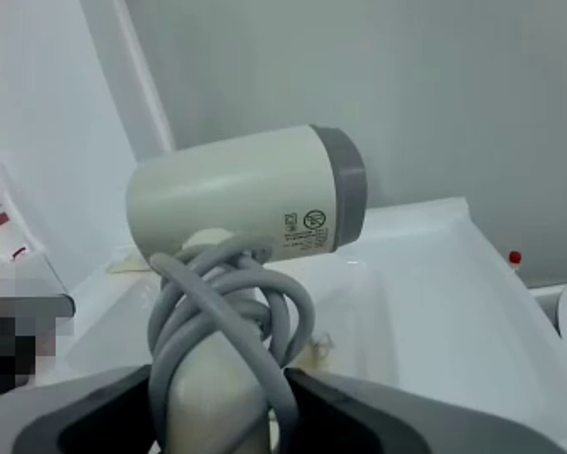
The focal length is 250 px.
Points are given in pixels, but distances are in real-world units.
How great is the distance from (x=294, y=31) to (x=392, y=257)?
559 mm

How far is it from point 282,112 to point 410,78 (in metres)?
0.32

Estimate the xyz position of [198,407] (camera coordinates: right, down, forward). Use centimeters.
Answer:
(-2.2, 5.0, 5.8)

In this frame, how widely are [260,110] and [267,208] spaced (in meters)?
0.62

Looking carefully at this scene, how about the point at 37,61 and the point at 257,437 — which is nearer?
the point at 257,437

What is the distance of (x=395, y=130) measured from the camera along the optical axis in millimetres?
606

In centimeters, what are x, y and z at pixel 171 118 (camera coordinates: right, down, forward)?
(-33.2, -34.2, 70.8)

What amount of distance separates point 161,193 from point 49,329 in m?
0.15

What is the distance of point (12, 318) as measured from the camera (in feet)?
0.36

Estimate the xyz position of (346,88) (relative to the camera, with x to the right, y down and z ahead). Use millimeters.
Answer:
(160, -329, 590)

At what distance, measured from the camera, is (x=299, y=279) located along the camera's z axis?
536 mm

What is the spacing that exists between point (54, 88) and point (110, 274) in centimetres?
64.2

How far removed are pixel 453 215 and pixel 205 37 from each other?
2.426 ft

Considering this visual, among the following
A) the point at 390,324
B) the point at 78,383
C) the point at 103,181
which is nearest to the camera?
the point at 78,383

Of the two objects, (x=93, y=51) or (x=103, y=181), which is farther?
(x=103, y=181)

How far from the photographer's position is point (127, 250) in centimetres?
76.0

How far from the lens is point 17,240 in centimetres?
90.4

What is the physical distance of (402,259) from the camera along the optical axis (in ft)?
1.57

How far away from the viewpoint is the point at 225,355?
2.66 inches

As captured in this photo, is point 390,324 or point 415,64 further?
point 415,64

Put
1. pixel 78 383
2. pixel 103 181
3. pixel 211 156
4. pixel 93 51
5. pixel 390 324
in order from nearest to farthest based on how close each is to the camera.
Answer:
pixel 78 383
pixel 211 156
pixel 390 324
pixel 93 51
pixel 103 181

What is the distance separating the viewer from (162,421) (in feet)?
0.21

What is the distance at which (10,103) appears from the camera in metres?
0.61
